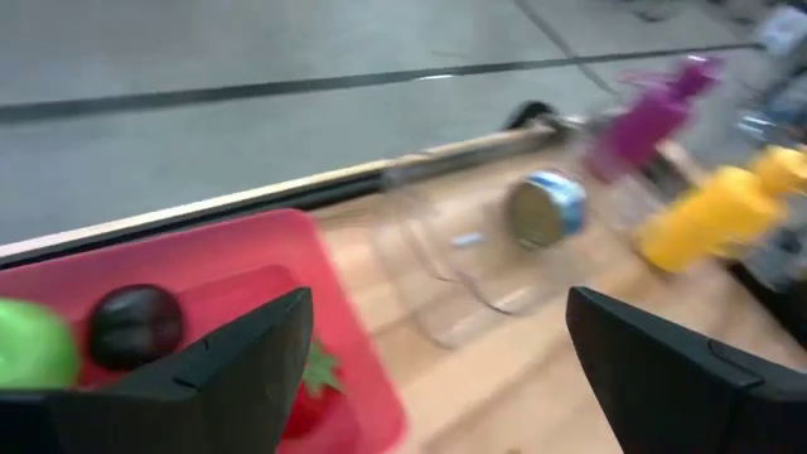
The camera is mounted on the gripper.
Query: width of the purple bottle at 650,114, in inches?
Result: Just about 2.7 inches.
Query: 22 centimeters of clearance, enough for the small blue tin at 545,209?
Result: yes
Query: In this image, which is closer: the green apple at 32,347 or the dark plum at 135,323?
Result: The green apple is nearer the lens.
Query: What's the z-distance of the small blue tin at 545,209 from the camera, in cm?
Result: 42.3 centimeters.
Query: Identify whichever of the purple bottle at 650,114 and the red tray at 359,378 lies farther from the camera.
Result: The farther one is the purple bottle.
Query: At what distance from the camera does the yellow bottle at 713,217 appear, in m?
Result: Approximately 0.458 meters.
